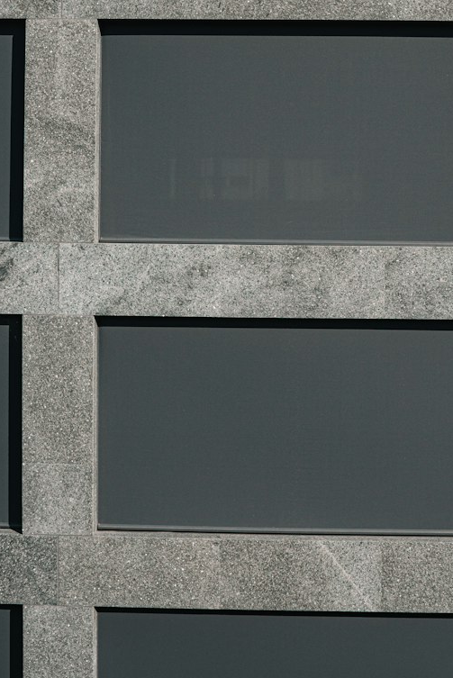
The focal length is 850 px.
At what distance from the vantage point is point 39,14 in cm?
993

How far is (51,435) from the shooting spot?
10635mm

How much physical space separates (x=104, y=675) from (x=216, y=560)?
2.12 m

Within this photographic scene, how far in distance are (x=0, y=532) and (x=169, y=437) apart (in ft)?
7.52

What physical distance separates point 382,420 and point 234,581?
2553 millimetres

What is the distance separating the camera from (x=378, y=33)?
31.9 ft

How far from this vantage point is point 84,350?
10.4 m

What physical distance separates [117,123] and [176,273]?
201cm

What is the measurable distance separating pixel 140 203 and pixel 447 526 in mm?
5405

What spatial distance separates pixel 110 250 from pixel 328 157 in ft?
9.30

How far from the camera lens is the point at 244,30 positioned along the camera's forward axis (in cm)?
991

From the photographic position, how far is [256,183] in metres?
10.1

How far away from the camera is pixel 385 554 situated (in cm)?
1027

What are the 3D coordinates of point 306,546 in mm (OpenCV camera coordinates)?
(960, 2403, 10338)

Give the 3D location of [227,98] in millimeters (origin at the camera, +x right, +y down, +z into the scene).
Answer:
(0, -2922, 10046)

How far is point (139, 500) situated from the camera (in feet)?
35.5

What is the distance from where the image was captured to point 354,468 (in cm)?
1050

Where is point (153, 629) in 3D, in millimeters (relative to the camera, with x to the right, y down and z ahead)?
(-851, 3469, 11007)
